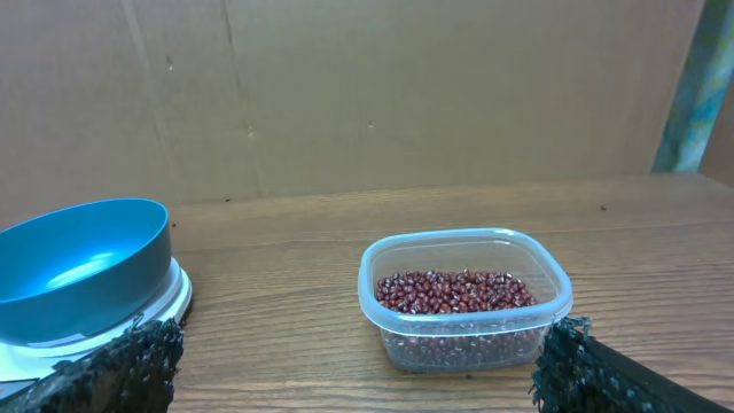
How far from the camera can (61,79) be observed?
553mm

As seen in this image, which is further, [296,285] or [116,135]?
[116,135]

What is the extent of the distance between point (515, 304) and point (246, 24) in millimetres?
493

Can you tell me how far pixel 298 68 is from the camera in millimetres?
547

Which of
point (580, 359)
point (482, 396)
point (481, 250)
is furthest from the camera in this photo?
point (481, 250)

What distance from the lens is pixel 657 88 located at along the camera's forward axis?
0.561 m

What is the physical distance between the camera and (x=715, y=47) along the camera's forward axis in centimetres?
53.5

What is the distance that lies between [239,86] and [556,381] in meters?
0.569

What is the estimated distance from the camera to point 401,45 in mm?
533

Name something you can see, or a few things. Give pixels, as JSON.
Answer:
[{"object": "clear tub", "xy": [379, 301]}]

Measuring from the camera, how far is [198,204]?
631 millimetres

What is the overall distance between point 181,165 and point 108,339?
36.2cm

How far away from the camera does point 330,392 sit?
287mm

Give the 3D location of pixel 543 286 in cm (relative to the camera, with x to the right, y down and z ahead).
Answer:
(14.6, 6.7, 30.2)

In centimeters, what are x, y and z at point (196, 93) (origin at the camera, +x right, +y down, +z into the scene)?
(-25.4, -16.8, 56.3)

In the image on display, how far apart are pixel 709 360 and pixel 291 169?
54.0cm

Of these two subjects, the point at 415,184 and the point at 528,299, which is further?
the point at 415,184

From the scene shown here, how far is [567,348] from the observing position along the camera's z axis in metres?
0.084
